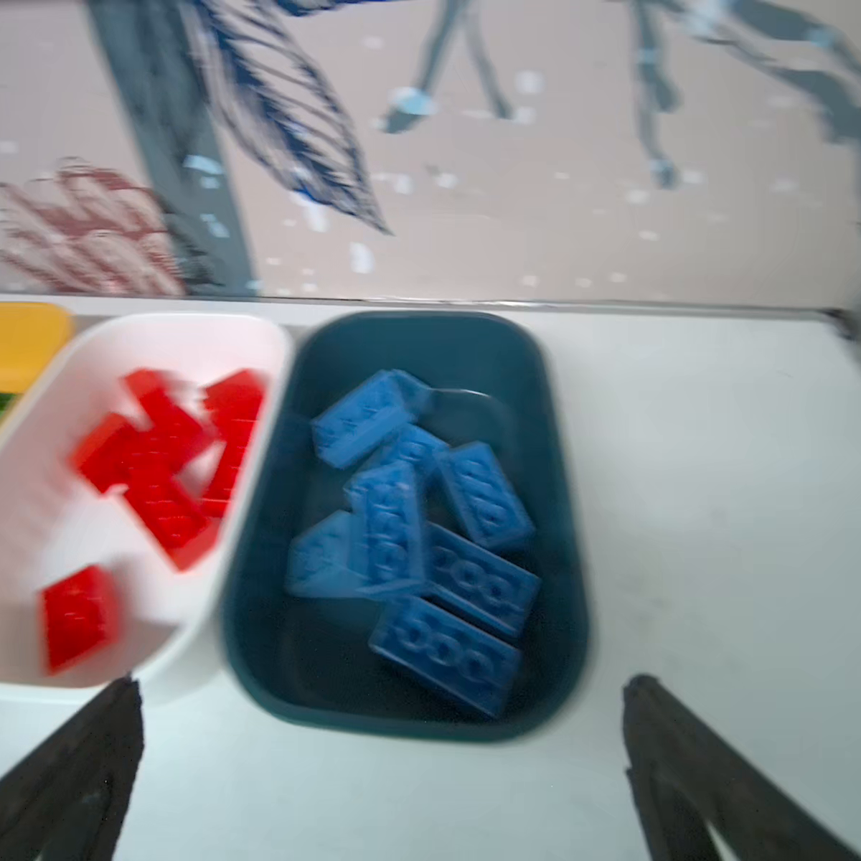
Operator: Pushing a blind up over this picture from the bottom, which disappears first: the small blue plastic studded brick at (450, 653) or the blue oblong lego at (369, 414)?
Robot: The small blue plastic studded brick
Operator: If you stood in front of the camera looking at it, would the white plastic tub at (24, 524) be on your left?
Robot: No
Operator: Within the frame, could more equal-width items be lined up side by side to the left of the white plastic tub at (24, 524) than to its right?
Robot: No
